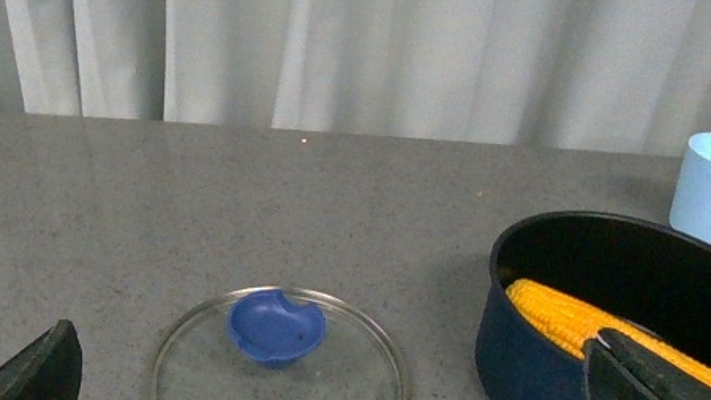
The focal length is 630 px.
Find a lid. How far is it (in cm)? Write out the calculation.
Location: (278, 388)
Endpoints: (147, 390), (408, 390)
Span in pixels = 408 − 147 = 261 px
Actual span ≈ 16.7 cm
Depth = focal length × actual span / span in pixels = 630 × 16.7 / 261 = 40.3 cm
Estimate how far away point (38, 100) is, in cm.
73.9
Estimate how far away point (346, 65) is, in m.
0.708
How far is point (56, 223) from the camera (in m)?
0.568
